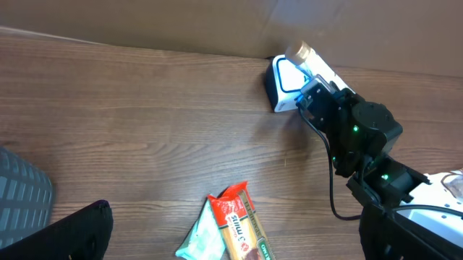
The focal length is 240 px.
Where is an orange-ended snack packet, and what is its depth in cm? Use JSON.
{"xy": [241, 230], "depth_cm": 47.1}
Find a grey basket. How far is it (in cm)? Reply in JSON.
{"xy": [26, 187], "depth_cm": 34.2}
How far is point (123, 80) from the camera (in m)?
0.560
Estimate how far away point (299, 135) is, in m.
0.605
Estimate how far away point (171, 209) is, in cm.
48.3
